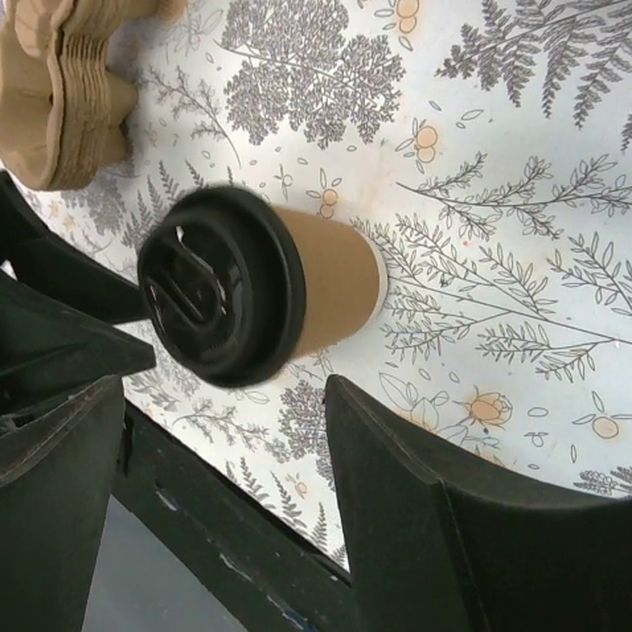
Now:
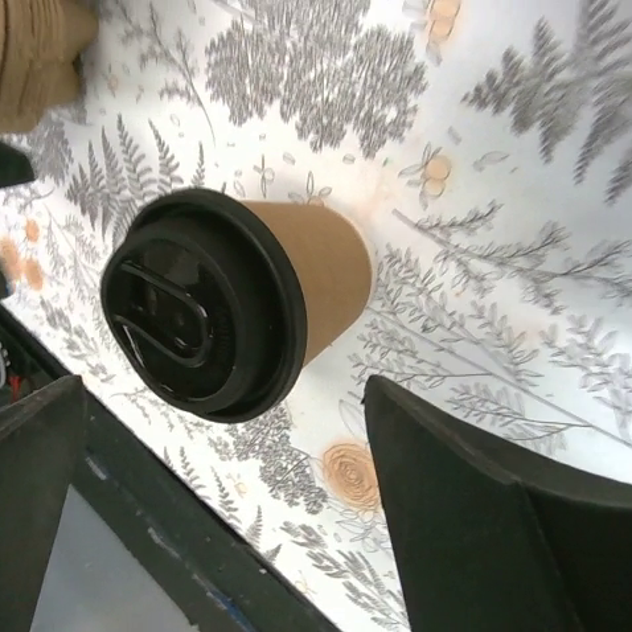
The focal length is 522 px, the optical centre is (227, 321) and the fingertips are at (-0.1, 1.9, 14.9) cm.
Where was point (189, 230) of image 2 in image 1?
[210, 213]
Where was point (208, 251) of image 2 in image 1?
[223, 227]
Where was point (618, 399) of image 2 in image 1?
out of view
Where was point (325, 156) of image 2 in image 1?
[332, 151]
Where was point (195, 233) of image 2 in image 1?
[213, 214]
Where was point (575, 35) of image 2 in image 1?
[514, 2]
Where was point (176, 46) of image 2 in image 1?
[201, 94]
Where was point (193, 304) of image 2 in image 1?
[210, 275]
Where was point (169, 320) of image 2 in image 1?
[191, 293]
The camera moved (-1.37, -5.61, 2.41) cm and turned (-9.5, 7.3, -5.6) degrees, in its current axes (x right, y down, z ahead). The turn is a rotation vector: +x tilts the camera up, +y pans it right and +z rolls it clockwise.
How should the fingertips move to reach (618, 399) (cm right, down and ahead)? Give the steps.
In image 1: out of view, so can't triangulate
Estimated depth ≈ 19.4 cm
Right of the camera ≈ 14.7 cm
Down from the camera ≈ 3.0 cm
Offset = (right, down, depth) − fingertips = (14.7, 3.0, 19.4) − (-0.1, 1.9, 14.9) = (14.8, 1.1, 4.5) cm
Would closing now pinch that exact spot? no
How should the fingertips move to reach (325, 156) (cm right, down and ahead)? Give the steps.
In image 1: (332, 151)
Lens distortion: small
With the camera's turn undone = (332, 151) rotated by (9.5, -7.3, 5.6) degrees = (290, 62)
Disparity in y = 62 − 156 = -94 px
Pixels from centre = 62 − 321 = -259 px
Depth = (focal length × move down − pixels from centre × move ahead) ÷ disparity = (522 × (-5.61) − (-259) × 2.41) ÷ (-94) = (-2928.42 − (-624.19)) ÷ (-94) = -2304.23 ÷ (-94) = 24.5 cm
Right of the camera = (x − centre x) × depth ÷ focal length = (325 − 227) × 24.5 ÷ 522 = 4.6 cm
Down from the camera = (y − centre y) × depth ÷ focal length = (156 − 321) × 24.5 ÷ 522 = -7.7 cm
Offset = (right, down, depth) − fingertips = (4.6, -7.7, 24.5) − (-0.1, 1.9, 14.9) = (4.7, -9.6, 9.6) cm
Would closing now pinch that exact spot? no
